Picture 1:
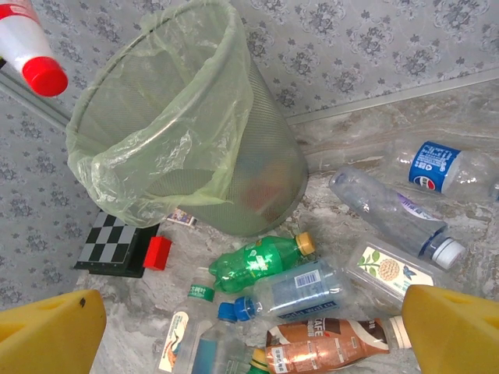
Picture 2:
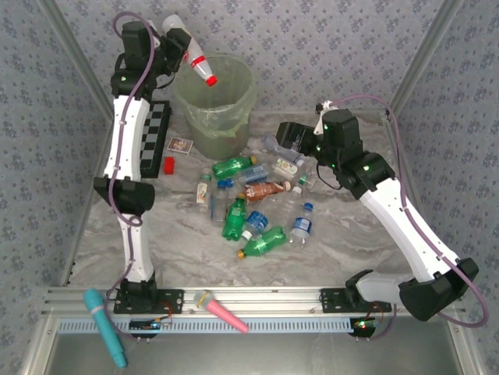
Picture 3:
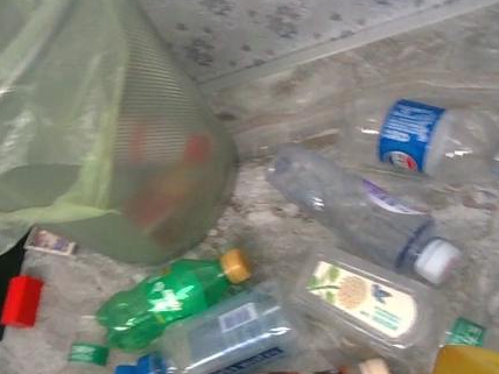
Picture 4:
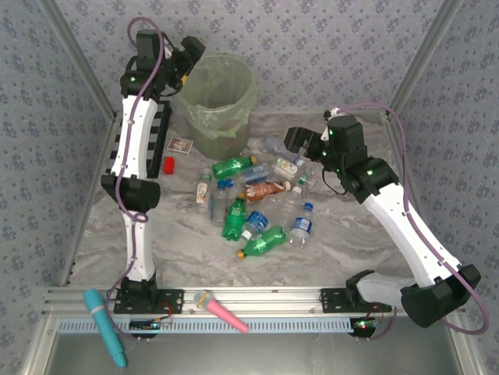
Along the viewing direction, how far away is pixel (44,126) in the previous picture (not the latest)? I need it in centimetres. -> 28.1 cm
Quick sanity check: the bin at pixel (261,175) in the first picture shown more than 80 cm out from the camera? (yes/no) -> No
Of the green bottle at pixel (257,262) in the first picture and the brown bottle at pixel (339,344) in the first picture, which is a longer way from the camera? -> The green bottle
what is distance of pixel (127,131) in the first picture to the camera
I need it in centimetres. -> 48.0 cm
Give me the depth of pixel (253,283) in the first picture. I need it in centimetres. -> 44.6 cm
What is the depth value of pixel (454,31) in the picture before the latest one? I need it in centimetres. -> 49.3 cm
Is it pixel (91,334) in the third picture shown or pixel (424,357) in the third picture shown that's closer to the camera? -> Pixel (424,357) in the third picture shown
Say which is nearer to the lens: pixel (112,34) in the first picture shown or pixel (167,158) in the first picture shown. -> Pixel (167,158) in the first picture shown
